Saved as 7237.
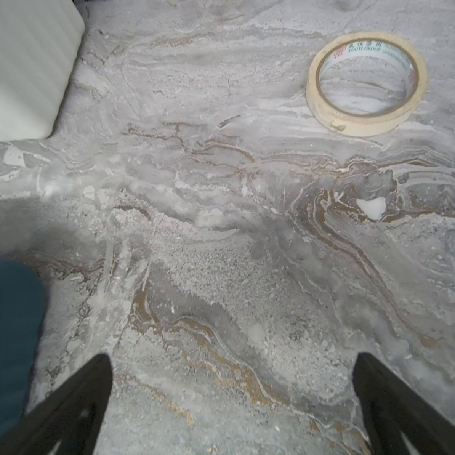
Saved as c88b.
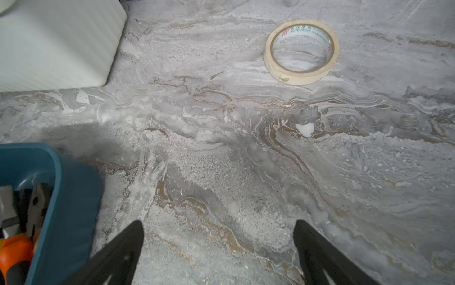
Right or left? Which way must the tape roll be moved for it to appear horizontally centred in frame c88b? Left.
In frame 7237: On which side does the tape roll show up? Right.
